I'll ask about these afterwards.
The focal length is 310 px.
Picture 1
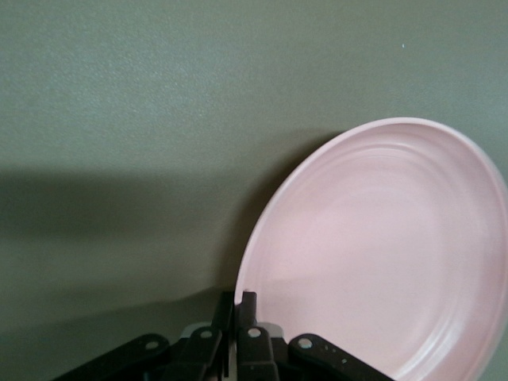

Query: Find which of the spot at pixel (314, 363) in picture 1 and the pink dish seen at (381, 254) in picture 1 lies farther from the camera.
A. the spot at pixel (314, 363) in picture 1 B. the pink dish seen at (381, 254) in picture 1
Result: B
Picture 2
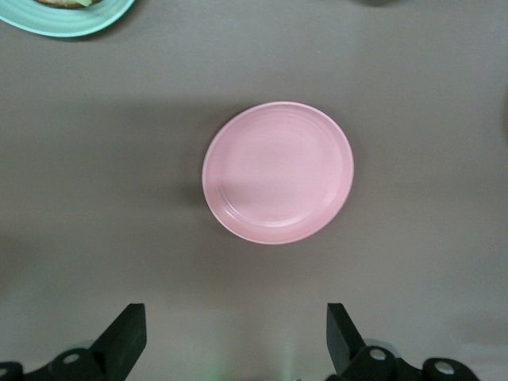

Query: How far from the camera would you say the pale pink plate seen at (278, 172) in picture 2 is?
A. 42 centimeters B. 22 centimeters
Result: A
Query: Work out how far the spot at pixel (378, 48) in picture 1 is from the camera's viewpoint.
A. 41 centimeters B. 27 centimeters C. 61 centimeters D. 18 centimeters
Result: D
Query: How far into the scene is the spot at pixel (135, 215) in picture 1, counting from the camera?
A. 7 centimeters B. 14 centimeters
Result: B
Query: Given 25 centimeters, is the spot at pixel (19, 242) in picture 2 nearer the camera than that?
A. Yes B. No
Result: B
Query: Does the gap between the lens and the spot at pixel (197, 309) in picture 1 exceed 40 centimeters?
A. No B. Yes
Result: A
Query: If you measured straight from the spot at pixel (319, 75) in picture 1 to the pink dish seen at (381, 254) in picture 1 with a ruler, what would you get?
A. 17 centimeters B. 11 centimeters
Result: B
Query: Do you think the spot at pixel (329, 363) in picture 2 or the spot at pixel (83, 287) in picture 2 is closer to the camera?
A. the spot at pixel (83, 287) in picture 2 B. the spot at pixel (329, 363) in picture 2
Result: A
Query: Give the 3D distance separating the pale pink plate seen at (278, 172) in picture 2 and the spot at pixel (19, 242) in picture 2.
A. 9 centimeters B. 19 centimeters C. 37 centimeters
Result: C
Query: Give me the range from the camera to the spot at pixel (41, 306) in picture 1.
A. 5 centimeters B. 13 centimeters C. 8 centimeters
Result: B
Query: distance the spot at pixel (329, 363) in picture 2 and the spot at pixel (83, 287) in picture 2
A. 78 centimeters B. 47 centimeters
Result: B
